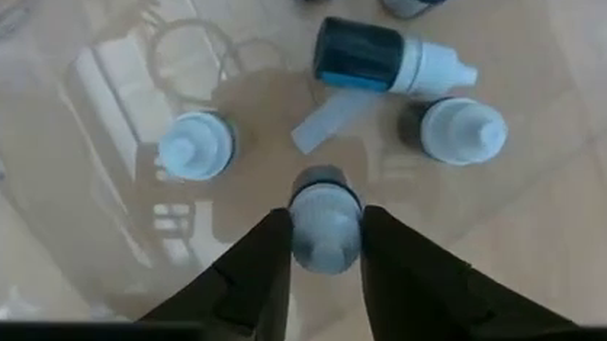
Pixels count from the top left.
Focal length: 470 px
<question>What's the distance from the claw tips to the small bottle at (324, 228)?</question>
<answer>0.015 m from the fingertips.</answer>
